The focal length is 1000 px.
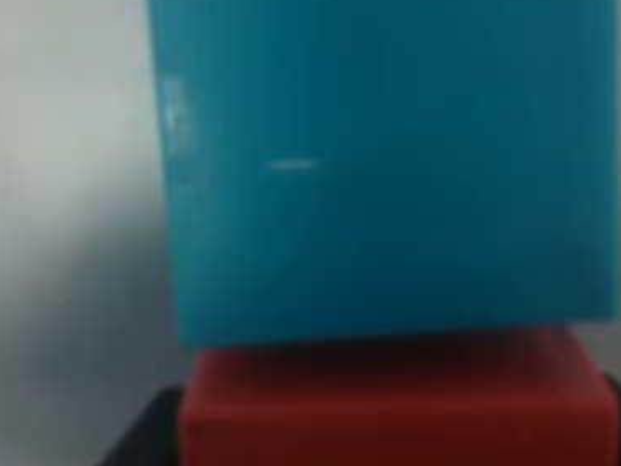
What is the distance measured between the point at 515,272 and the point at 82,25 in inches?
2.45

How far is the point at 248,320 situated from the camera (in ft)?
0.317

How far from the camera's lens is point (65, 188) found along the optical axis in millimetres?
128

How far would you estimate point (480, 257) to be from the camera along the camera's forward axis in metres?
0.095

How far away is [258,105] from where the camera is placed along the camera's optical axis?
3.63 inches

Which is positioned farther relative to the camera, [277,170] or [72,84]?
[72,84]

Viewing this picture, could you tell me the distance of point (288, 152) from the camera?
0.306 ft

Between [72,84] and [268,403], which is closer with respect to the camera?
[268,403]

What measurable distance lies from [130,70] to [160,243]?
2.2cm

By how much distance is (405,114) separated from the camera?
9.2cm

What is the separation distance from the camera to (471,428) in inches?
3.85

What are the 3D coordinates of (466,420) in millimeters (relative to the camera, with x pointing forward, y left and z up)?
(98, -15, -18)

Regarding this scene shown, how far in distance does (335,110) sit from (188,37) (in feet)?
0.049

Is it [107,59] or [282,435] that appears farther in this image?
[107,59]

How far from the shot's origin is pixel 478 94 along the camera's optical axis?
9.2cm

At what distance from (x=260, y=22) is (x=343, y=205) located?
0.061ft

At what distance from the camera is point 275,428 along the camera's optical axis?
0.319 ft

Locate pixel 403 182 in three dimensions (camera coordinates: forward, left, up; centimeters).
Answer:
(9.3, -0.9, 0.5)

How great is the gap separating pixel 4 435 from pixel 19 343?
13 mm

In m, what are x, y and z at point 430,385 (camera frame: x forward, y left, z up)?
(0.100, -0.012, -0.015)
